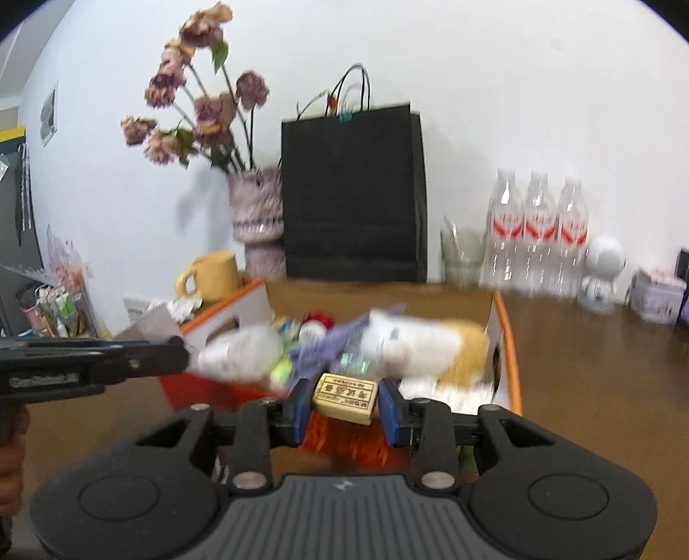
How far from the camera would you say the spot at 514,507 is? Answer in a sentence. The camera is 4 centimetres from the spot at 514,507.
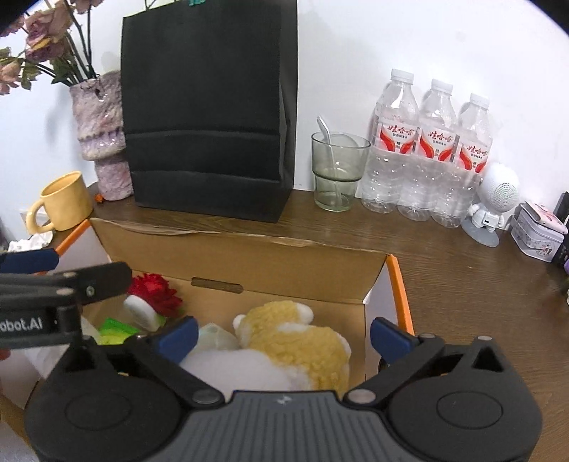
How far from the camera would you say the spot at 467,112 is? Answer in a sentence. The camera is 28 centimetres from the spot at 467,112.
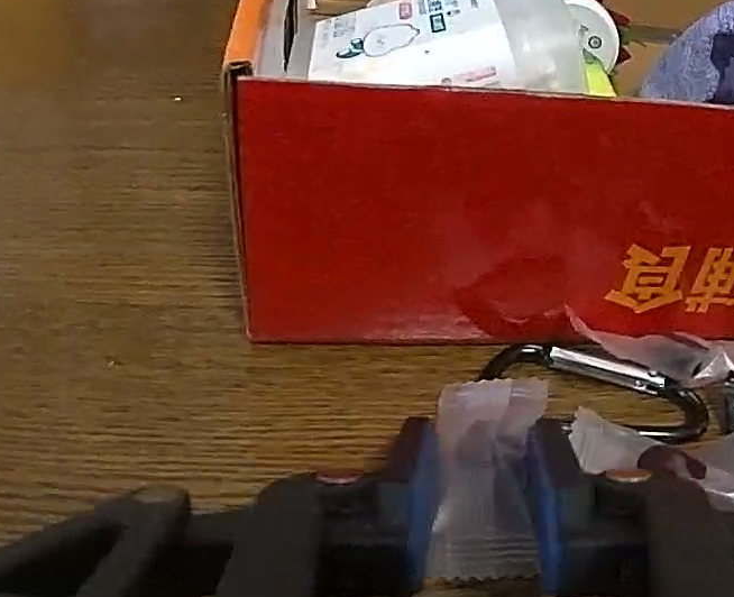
How far from the camera would you say the spot at 99,387 is? Answer in a sentence. The camera is 19 centimetres from the spot at 99,387.
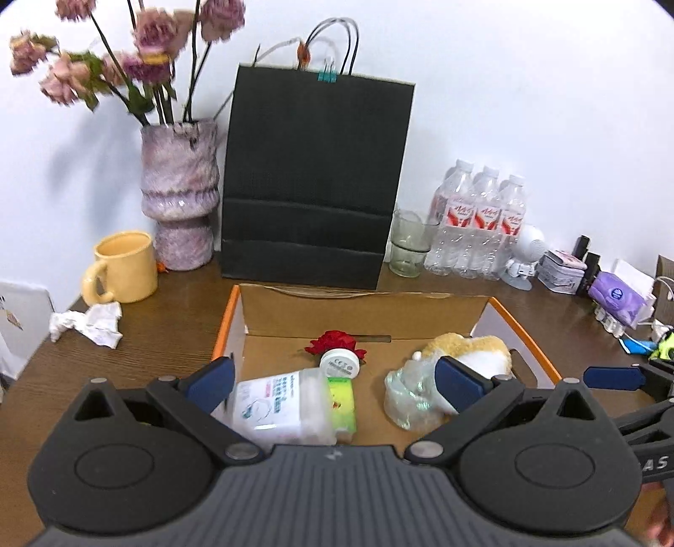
How far from the camera would you say the spot at 236,317 is? Answer in a sentence. The camera is 31 centimetres from the spot at 236,317.
